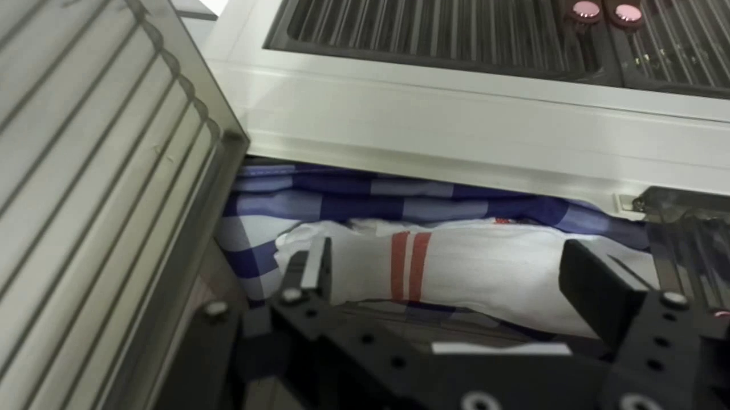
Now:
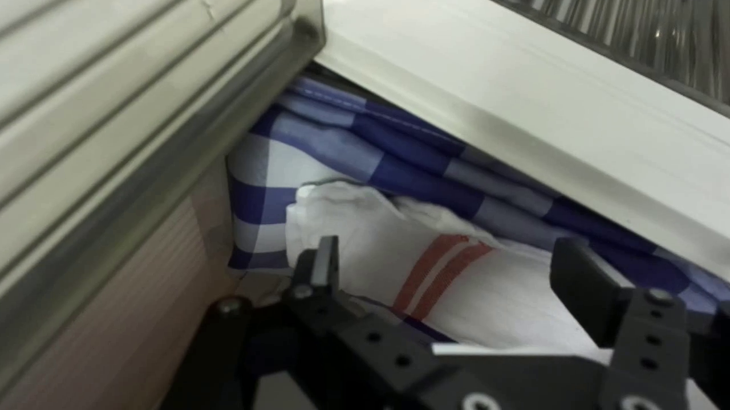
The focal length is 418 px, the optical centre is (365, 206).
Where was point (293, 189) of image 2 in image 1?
[272, 241]
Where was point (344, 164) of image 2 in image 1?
[297, 214]
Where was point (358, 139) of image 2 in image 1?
[301, 192]
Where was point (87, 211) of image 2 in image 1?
[139, 317]
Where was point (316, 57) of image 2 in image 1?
[247, 151]
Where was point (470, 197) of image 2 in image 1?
[394, 204]
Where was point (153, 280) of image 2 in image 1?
hidden
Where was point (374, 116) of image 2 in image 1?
[306, 172]
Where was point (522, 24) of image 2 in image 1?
[384, 67]
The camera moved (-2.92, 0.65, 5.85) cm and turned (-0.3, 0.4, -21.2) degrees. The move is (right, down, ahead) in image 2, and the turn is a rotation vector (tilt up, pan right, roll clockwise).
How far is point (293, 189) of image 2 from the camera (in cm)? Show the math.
Same point in image 1: (272, 241)
Lens distortion: small
With the camera's turn undone = (272, 241) rotated by (0.3, -0.4, 21.2) degrees = (263, 202)
Disparity in x = 263 - 293 = -30 px
Pixels from centre = 263 - 365 = -102 px
Depth = (focal length * move right - pixels from centre * move ahead) / disparity = (418 * (-2.92) - (-102) * 5.85) / (-30) = (-1220.56 - (-596.7)) / (-30) = -623.86 / (-30) = 20.8 cm
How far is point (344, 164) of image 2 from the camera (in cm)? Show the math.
Same point in image 1: (297, 214)
Lens distortion: small
With the camera's turn undone = (297, 214) rotated by (0.3, -0.4, 21.2) degrees = (296, 186)
Disparity in x = 296 - 344 = -48 px
Pixels from centre = 296 - 365 = -69 px
Depth = (focal length * move right - pixels from centre * move ahead) / disparity = (418 * (-2.92) - (-69) * 5.85) / (-48) = (-1220.56 - (-403.65)) / (-48) = -816.91 / (-48) = 17.0 cm
